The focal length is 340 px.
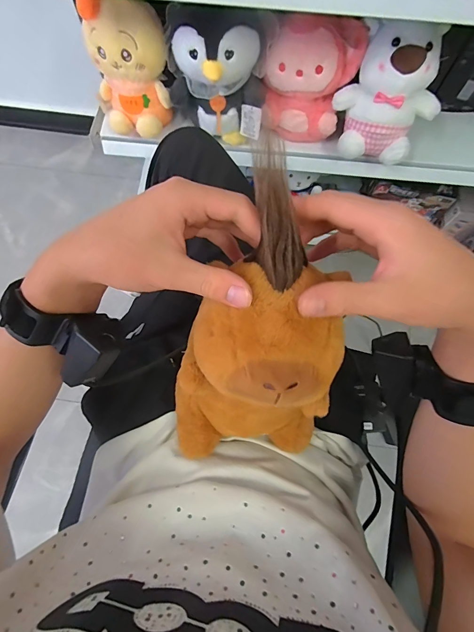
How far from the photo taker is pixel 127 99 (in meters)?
0.67

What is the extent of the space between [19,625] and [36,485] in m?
0.92

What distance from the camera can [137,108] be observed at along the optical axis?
0.69 meters

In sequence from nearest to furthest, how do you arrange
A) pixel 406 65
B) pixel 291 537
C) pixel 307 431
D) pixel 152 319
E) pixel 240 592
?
pixel 240 592 → pixel 291 537 → pixel 307 431 → pixel 152 319 → pixel 406 65

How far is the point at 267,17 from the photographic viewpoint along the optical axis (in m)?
0.59

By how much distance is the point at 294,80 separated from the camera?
0.65 metres

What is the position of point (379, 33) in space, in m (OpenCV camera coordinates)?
(0.238, -0.474, 0.571)

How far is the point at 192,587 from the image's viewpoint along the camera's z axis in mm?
264

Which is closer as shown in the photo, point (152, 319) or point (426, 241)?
point (426, 241)

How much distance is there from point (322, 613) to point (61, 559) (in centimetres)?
22.6

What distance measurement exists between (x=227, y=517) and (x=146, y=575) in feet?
0.26

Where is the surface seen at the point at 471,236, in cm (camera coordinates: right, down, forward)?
(72.7, -24.5, 105.6)

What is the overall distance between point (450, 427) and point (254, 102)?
656 mm

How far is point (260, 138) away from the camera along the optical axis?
749 millimetres

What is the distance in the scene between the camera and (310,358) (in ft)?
0.71

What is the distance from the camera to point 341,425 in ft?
1.53

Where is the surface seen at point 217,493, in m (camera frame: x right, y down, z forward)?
(-0.019, 0.169, 0.324)

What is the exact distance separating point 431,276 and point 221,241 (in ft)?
0.54

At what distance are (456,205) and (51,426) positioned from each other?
4.487 ft

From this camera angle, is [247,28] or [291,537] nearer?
[291,537]

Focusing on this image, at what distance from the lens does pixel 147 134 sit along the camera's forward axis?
0.72 m

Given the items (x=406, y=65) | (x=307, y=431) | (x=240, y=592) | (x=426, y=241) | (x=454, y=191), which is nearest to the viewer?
(x=426, y=241)

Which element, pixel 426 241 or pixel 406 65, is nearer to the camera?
pixel 426 241
